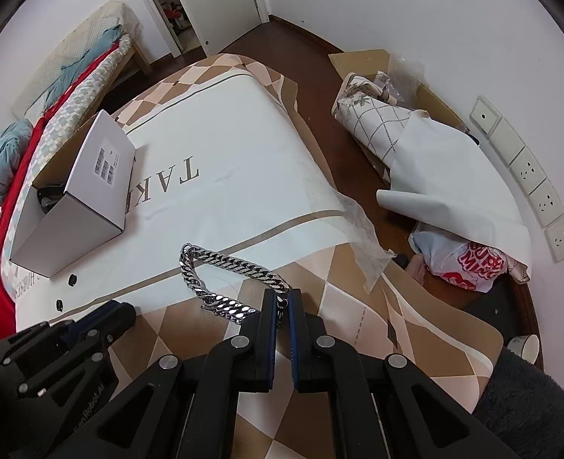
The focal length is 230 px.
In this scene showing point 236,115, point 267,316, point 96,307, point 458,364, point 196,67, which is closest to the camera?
point 267,316

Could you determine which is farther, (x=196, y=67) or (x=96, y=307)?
(x=196, y=67)

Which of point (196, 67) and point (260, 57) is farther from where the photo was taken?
point (260, 57)

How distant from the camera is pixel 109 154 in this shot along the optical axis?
6.71 inches

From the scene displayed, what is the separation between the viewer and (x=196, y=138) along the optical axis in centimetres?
20.5

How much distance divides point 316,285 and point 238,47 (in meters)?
1.85

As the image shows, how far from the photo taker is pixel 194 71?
0.942 ft

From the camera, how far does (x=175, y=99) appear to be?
25.5 cm

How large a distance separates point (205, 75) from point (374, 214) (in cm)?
52.6

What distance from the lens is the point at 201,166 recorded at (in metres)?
0.19

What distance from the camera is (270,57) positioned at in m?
1.12

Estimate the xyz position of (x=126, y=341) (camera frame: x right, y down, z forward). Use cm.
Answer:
(-12.1, 8.6, 13.5)

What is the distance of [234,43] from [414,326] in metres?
2.02

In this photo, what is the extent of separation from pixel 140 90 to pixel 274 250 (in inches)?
80.60

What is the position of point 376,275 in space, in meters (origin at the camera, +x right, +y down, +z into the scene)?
(0.059, 0.028, 0.135)

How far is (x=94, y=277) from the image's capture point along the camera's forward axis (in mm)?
164

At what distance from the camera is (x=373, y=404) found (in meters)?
0.04

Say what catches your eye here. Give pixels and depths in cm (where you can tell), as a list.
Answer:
- dark fuzzy sleeve (524, 391)
- paper cup (528, 347)
- heavy silver chain (223, 278)
- plastic bag (468, 266): 36.5 cm
